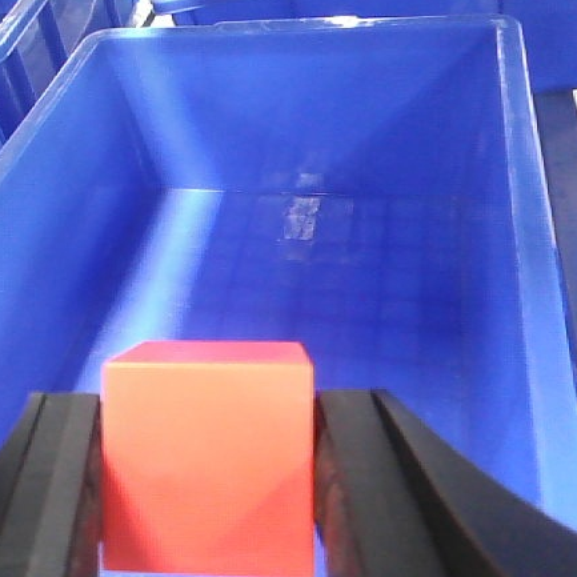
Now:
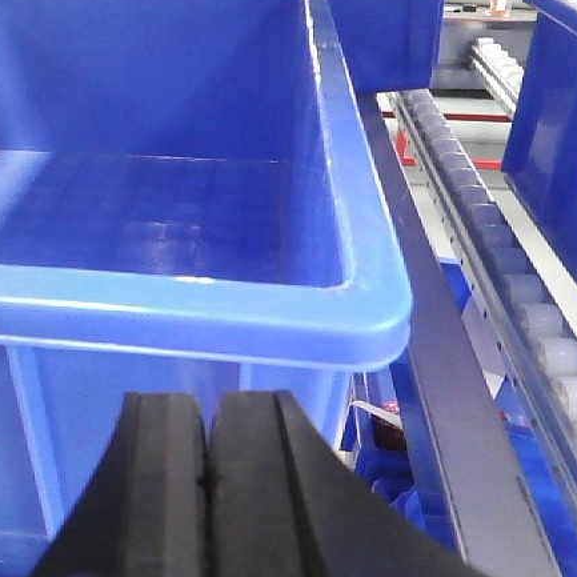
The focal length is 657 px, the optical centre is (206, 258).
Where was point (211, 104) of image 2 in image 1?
[387, 147]
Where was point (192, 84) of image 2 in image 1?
[367, 130]
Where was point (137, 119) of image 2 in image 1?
[309, 161]
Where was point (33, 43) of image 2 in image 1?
[205, 97]
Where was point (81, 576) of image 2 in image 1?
on the gripper
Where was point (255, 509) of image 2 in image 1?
on the gripper
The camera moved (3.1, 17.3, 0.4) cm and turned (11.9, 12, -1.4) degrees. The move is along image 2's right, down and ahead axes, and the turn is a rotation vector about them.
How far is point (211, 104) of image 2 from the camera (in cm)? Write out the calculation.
In image 1: (387, 147)
Lens distortion: small
Without the rotation = (387, 147) rotated by (-11.9, -12, 1.4) degrees = (244, 289)
Disparity in y = 289 - 104 = 185 px
Pixels from centre = 289 - 258 = 31 px
Depth = (focal length * move down - pixels from centre * move ahead) / disparity = (657 * 17.3 - 31 * 0.4) / 185 = (11366.1 - 12.4) / 185 = 11353.7 / 185 = 61.4 cm
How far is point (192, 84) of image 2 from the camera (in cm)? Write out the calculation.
In image 1: (367, 130)
Lens distortion: small
Without the rotation = (367, 130) rotated by (-11.9, -12, 1.4) degrees = (226, 272)
Disparity in y = 272 - 84 = 188 px
Pixels from centre = 272 - 258 = 14 px
Depth = (focal length * move down - pixels from centre * move ahead) / disparity = (657 * 17.3 - 14 * 0.4) / 188 = (11366.1 - 5.6) / 188 = 11360.5 / 188 = 60.4 cm
